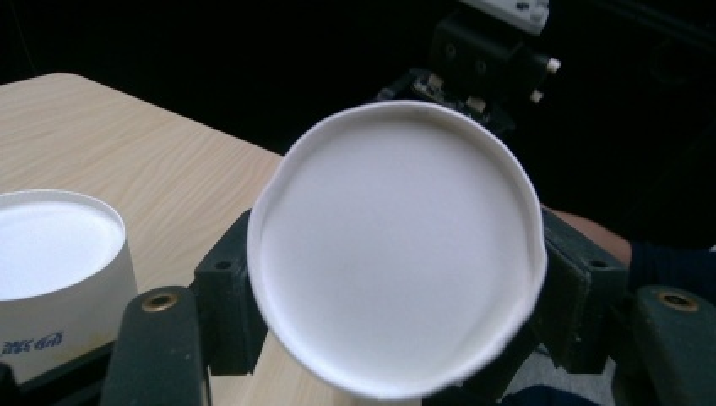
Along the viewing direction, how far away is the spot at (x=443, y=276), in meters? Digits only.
0.076
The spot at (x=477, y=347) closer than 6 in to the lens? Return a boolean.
True
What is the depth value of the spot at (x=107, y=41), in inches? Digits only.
42.9
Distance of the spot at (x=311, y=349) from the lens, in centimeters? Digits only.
7.2
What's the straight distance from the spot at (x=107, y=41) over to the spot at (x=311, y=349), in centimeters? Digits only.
136.2
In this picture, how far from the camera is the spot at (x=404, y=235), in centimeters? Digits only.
7.8
